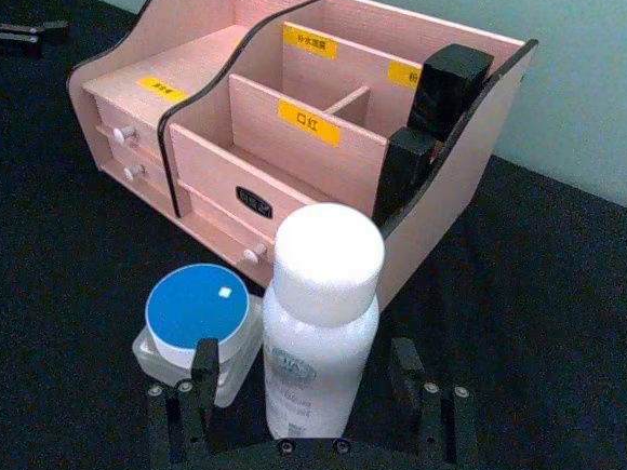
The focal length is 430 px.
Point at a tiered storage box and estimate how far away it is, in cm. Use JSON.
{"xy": [212, 169], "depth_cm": 27.4}
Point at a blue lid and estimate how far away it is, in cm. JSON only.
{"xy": [196, 320], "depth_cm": 21.7}
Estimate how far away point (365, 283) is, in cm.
12.9
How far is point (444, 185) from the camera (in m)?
0.249
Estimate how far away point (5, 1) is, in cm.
71.1
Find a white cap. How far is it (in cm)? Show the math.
Position in the image: (328, 260)
Edge pixels: (324, 325), (333, 203)
Size in the image = √((333 - 324)² + (325 - 203)²) = 122 px
Physical size ≈ 4.0 cm
Depth = focal length × physical size / size in the image = 430 × 4.0 / 122 = 14.1 cm
